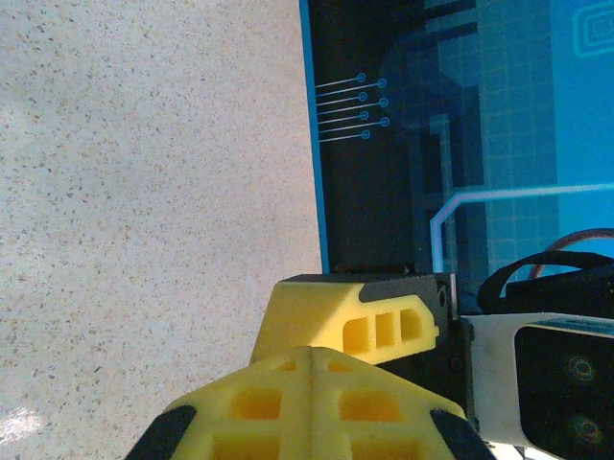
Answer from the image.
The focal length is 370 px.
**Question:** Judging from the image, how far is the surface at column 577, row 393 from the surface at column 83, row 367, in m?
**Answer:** ~0.294 m

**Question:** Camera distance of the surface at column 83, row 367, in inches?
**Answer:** ~10.6 in

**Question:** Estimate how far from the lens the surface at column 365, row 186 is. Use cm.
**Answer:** ~73.9 cm

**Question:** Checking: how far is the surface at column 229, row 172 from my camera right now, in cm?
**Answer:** ~45.3 cm

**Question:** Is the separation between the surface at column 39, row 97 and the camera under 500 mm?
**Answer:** yep

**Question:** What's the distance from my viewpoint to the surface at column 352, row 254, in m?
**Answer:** ~0.758 m

